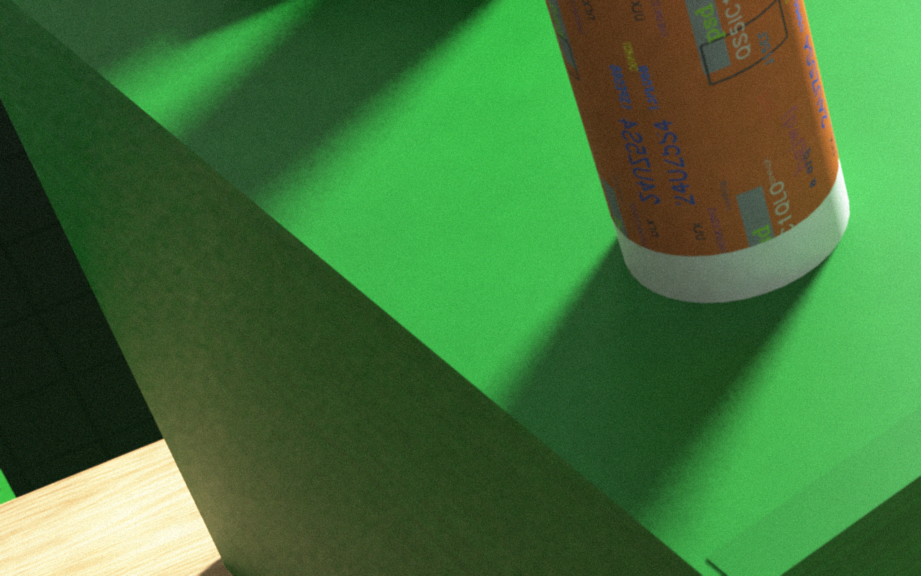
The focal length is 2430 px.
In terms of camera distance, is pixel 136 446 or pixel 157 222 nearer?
pixel 157 222

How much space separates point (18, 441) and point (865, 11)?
1.01 meters

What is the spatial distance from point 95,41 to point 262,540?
10.46 inches

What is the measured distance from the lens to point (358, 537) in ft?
2.65

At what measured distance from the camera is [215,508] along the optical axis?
3.368ft

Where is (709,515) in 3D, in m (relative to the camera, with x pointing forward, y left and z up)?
(0.538, -0.055, -0.050)

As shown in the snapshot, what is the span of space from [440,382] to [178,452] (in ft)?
1.41

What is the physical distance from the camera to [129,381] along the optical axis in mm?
1582

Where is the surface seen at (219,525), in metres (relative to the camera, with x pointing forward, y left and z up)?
(1.041, 0.103, -0.101)

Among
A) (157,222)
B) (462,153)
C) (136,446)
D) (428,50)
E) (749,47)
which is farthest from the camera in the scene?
(136,446)

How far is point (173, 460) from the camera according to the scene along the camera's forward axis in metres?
1.16

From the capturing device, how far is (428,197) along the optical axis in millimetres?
661

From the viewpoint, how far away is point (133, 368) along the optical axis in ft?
3.31

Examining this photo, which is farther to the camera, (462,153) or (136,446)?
(136,446)

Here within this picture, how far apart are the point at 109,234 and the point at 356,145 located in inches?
8.94

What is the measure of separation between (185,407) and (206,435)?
16 mm

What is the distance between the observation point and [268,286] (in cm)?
72.4

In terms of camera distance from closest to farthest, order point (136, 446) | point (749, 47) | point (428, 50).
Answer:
point (749, 47) → point (428, 50) → point (136, 446)

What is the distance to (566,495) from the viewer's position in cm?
57.9

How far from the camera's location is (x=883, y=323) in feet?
1.87

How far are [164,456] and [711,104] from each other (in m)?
0.65

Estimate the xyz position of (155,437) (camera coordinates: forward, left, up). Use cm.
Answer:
(161.2, 20.2, -9.9)
